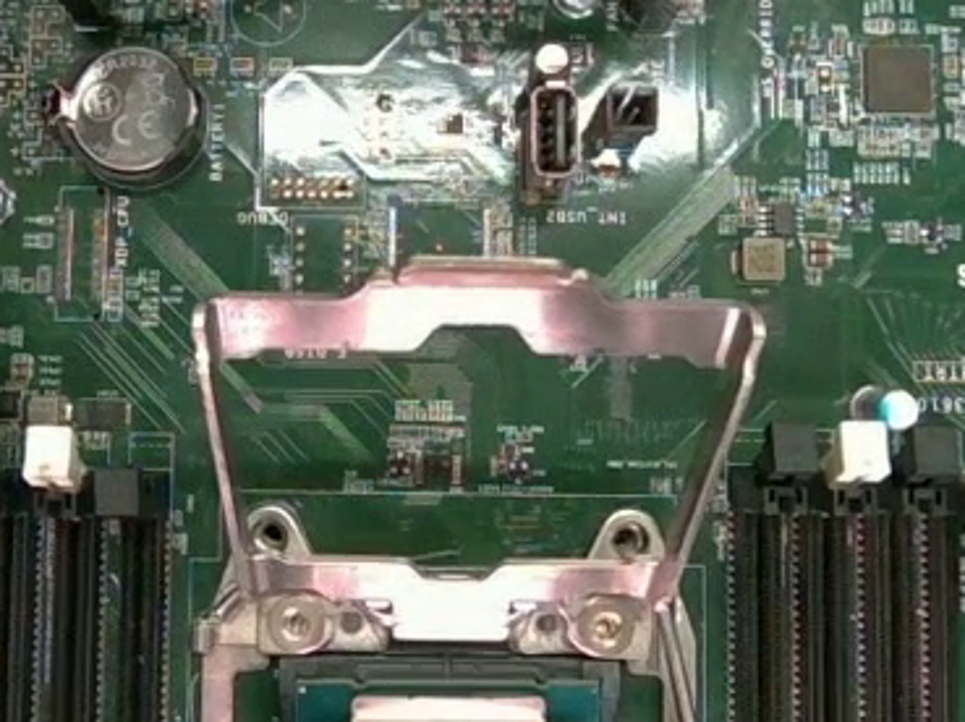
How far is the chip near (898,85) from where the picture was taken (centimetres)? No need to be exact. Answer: That's 17 centimetres.
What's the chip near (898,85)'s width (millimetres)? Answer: I'd put it at 11 millimetres.
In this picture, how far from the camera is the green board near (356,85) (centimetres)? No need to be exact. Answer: 17 centimetres from the camera.
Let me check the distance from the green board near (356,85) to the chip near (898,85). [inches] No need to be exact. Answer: ~3 inches
